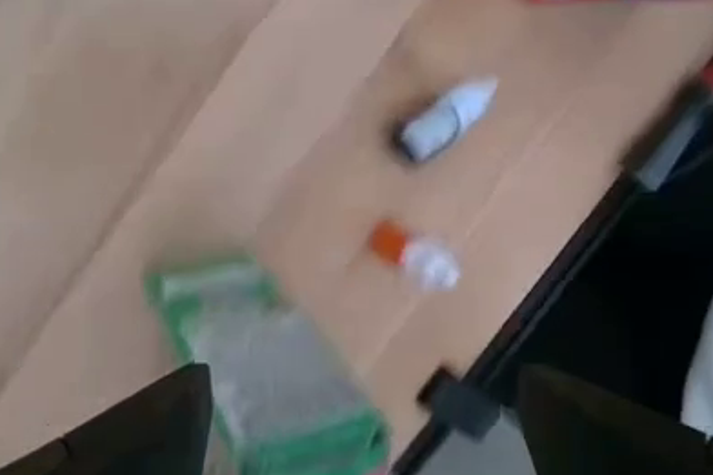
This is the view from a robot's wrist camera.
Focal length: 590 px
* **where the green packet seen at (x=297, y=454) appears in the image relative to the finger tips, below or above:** Below
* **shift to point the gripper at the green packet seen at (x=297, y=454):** Left by 0.014 m, then down by 0.026 m
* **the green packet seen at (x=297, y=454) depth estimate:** 0.135 m
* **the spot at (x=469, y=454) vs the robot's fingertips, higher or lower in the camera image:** Lower
